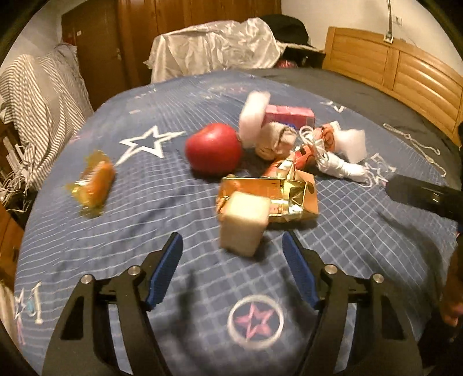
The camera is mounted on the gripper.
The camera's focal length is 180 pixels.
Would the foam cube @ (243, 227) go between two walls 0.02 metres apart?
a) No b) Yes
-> a)
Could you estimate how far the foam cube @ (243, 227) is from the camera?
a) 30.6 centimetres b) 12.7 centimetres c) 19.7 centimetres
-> b)
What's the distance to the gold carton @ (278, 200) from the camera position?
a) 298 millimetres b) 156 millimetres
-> b)
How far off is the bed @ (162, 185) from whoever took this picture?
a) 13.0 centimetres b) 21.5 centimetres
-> b)
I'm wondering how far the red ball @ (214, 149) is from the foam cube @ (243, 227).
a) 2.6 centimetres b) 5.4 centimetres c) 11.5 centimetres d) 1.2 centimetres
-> c)
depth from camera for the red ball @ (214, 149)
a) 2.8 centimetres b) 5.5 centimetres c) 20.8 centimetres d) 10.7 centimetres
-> c)
